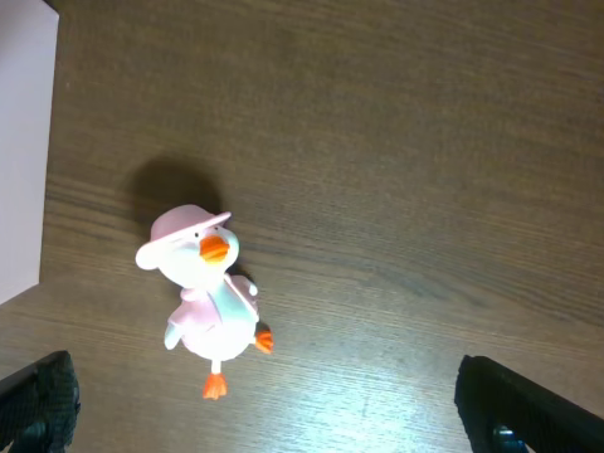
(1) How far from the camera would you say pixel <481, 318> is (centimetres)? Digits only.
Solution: 33.6
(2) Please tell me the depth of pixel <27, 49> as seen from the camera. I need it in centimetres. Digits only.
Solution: 22.5
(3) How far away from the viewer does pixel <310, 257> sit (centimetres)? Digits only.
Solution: 30.8
